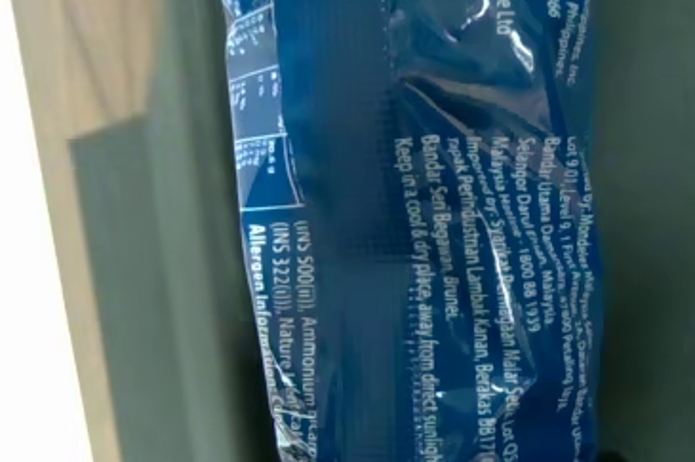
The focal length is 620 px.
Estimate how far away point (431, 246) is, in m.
0.07
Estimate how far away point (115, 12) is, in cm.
27.8
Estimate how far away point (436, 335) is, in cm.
7.3
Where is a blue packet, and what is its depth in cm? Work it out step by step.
Position in the image: (408, 46)
Edge pixels: (247, 271), (599, 264)
Apparent size = √((599 − 247)² + (271 − 264)²) = 352 px
True size ≈ 4.5 cm
Depth = focal length × true size ÷ apparent size = 620 × 4.5 ÷ 352 = 7.9 cm
